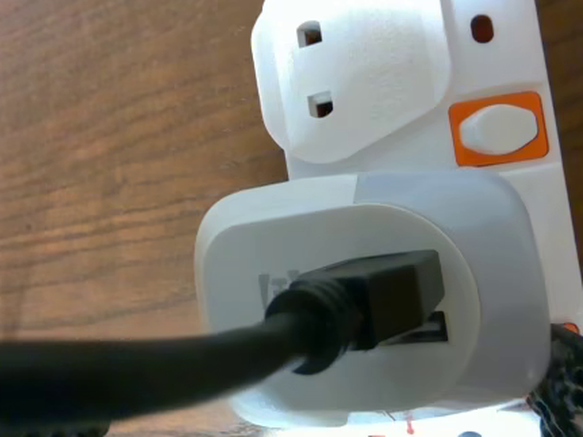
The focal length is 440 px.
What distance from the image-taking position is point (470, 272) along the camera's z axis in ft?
0.236

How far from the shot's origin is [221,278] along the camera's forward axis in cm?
9.0

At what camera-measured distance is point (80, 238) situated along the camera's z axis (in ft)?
0.587

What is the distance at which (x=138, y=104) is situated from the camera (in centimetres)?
16.7

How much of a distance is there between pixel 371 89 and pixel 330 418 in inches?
2.91

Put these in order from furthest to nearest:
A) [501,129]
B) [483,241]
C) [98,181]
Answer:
[98,181] > [501,129] > [483,241]

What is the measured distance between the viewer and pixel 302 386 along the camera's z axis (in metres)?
0.084

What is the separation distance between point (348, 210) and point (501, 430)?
7.1cm

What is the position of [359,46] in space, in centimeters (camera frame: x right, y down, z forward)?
(1.7, -4.2, 10.7)

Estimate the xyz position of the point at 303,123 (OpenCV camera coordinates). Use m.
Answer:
(0.003, -0.024, 0.113)

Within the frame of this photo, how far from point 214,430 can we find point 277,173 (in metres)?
0.096

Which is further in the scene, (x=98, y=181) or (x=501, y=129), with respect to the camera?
(x=98, y=181)

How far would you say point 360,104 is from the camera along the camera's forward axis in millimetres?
107

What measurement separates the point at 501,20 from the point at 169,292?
13.6 centimetres

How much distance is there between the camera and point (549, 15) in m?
0.117

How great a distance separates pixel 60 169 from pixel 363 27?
5.42 inches

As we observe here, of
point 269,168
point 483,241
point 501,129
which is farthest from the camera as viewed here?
point 269,168

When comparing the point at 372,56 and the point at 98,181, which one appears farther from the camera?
the point at 98,181

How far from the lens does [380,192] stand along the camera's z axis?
0.078 meters

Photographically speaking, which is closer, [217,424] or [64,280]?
[217,424]

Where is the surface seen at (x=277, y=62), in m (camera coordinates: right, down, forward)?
(-0.003, -0.040, 0.114)

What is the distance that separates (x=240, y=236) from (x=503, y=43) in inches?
2.96

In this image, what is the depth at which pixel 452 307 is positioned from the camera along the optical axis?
0.073 meters
